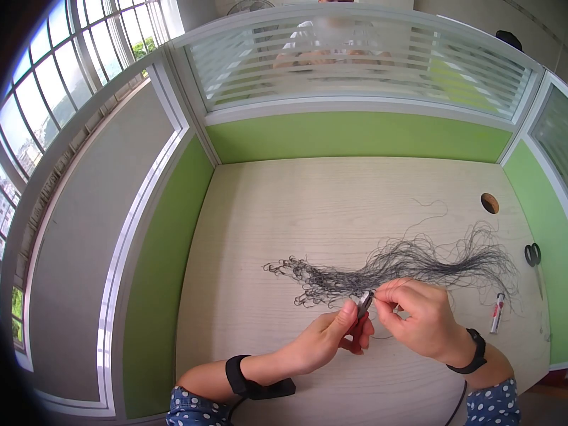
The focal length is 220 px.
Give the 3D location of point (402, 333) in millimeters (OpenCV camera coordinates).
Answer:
(113, 122, 170)

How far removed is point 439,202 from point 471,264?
0.480ft

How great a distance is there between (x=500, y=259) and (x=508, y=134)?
335 millimetres

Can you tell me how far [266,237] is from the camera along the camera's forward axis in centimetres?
40.3

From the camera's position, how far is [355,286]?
0.320 metres

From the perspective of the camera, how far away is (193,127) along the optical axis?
417 millimetres

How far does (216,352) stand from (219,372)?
10.1 centimetres

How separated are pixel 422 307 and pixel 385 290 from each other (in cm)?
4.7

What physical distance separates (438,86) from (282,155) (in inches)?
29.53

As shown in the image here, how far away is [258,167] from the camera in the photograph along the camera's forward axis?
19.73 inches

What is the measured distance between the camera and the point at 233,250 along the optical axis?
405 mm

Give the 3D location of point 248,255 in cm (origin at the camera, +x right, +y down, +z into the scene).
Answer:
(-6.6, 7.7, 39.1)

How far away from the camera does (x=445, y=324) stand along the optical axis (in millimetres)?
143

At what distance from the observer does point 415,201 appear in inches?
14.88

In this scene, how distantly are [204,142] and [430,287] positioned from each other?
1.636ft

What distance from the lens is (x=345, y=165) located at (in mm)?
458

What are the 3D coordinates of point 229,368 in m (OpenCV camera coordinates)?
(-0.075, 0.189, 0.214)

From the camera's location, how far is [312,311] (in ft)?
1.050
